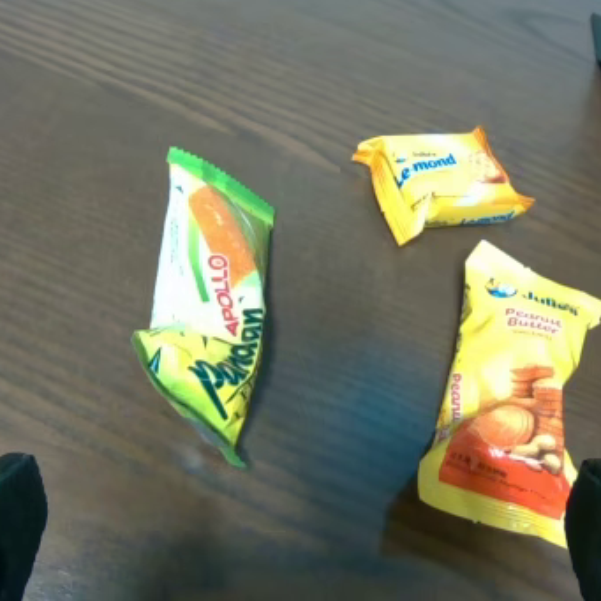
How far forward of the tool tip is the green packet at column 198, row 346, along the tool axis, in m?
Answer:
0.096 metres
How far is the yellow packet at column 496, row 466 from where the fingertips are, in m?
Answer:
0.127 metres
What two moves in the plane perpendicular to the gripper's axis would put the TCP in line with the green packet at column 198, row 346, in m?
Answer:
left 0.035 metres, then down 0.033 metres
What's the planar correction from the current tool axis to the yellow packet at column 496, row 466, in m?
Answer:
right 0.068 metres, then down 0.072 metres
